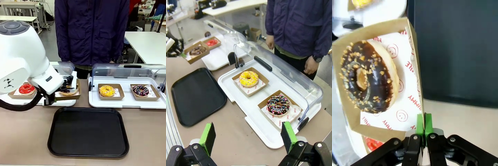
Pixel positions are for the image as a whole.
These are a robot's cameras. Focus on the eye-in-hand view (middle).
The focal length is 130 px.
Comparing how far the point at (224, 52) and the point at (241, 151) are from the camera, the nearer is the point at (241, 151).
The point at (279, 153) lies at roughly 39.4 centimeters from the camera.
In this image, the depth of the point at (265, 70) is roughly 67.8 centimeters.
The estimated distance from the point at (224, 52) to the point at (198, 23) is 251.1 centimeters.
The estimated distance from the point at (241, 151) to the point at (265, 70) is 43.3 centimeters.
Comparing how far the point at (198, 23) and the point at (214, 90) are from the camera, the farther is the point at (198, 23).
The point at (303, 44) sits 61.3 centimeters from the camera.
